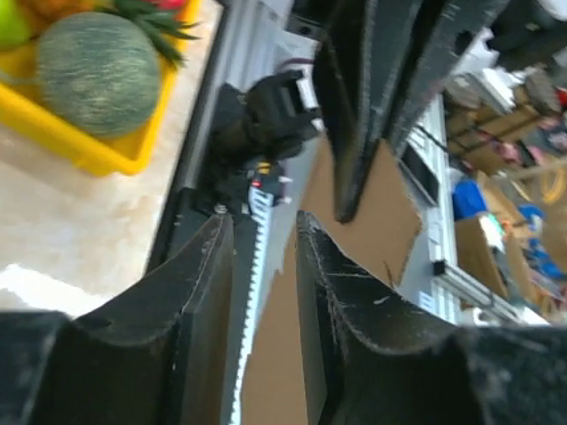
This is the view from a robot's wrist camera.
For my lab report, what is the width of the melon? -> About 4.1 inches.
